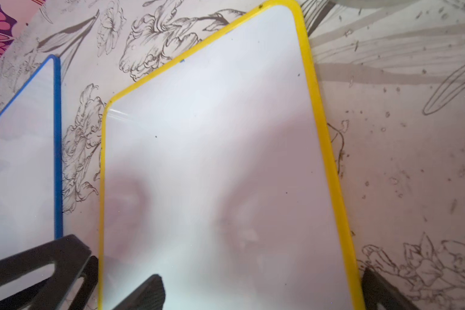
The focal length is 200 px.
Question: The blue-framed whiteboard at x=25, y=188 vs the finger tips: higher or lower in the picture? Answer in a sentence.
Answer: The blue-framed whiteboard at x=25, y=188 is higher in the picture.

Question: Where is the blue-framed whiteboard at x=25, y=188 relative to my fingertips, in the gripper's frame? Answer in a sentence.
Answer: The gripper should go 0.332 meters to the left, 0.059 meters down and 0.177 meters forward.

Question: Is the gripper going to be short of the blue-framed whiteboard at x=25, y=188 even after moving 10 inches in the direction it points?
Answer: no

